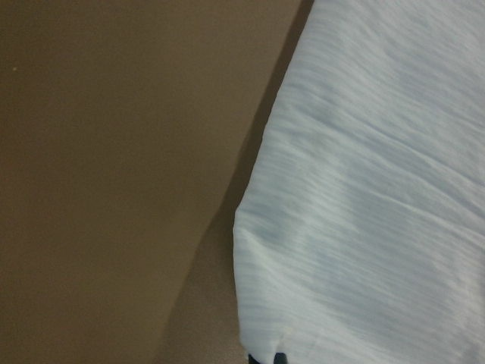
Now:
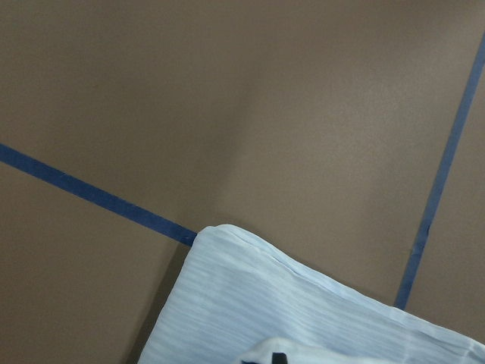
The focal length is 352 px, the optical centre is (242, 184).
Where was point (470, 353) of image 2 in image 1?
out of view
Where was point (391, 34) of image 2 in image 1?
out of view
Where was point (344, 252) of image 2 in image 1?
out of view
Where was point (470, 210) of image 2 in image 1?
out of view
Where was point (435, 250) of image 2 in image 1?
out of view
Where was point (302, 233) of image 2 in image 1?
out of view
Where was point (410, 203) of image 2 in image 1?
out of view
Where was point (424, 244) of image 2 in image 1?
out of view
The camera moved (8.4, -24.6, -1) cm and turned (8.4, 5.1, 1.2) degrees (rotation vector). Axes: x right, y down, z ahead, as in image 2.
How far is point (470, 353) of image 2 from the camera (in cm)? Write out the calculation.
In image 1: out of view, so can't triangulate
Depth by eye ≈ 25.8 cm
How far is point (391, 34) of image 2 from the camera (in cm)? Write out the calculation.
In image 1: out of view, so can't triangulate
Depth by eye ≈ 28.1 cm
